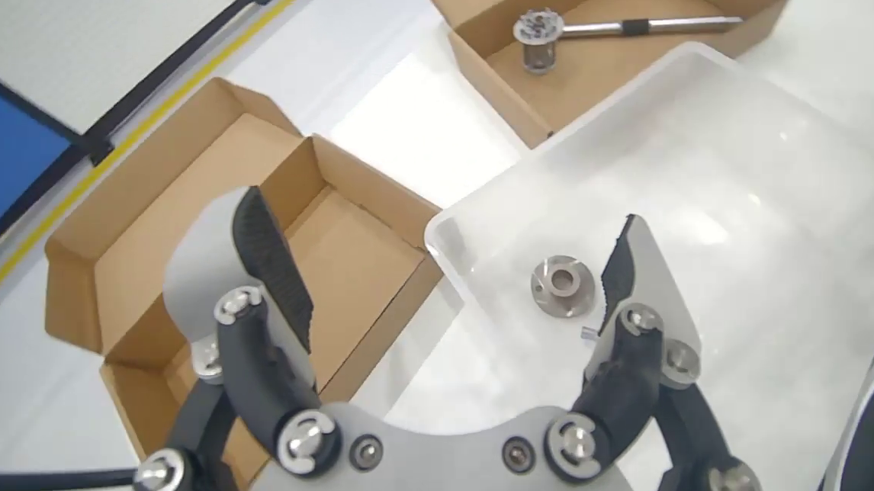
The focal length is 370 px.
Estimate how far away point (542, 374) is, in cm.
30.2
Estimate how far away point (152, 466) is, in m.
0.068
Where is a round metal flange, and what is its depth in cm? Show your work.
Pixel: (564, 286)
Endpoints: (564, 255), (564, 317)
Span in pixels = 317 − 255 = 62 px
Real span ≈ 5.4 cm
Distance from the camera = focal length × real span ÷ span in pixels = 370 × 5.4 ÷ 62 = 32.2 cm
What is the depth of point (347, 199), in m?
0.450
